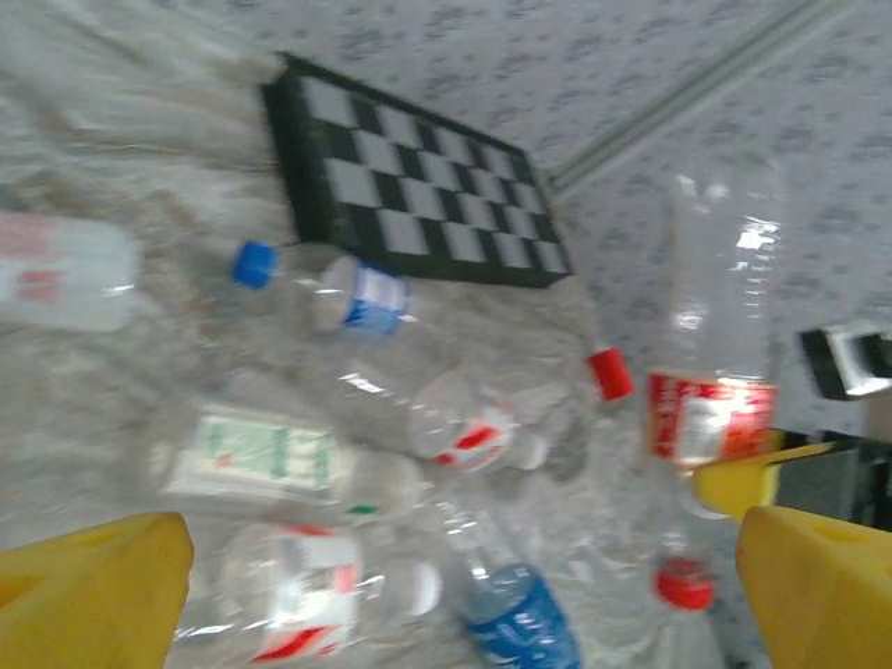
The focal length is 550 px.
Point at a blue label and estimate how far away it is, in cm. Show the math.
Location: (379, 291)
Endpoints: (371, 331), (385, 272)
Size in the image = √((385 − 371)² + (331 − 272)²) = 61 px
Real size ≈ 4.4 cm
Depth = focal length × real size / size in the image = 550 × 4.4 / 61 = 39.7 cm
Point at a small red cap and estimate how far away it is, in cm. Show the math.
Location: (608, 368)
Endpoints: (601, 352), (621, 398)
Size in the image = √((621 − 601)² + (398 − 352)²) = 50 px
Real size ≈ 6.1 cm
Depth = focal length × real size / size in the image = 550 × 6.1 / 50 = 67.1 cm
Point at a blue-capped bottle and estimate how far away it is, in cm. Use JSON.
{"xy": [506, 605], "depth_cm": 37.0}
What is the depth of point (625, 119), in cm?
79.5
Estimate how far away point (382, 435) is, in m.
0.41
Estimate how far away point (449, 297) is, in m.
0.54
